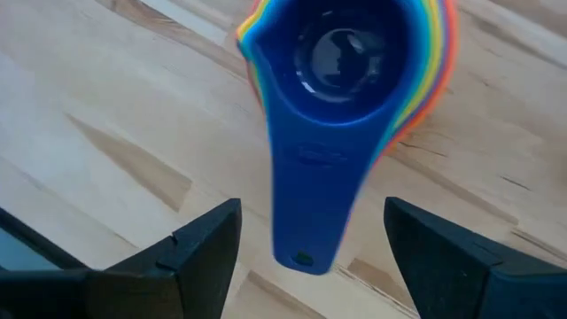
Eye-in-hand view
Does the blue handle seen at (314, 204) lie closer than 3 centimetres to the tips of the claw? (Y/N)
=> Y
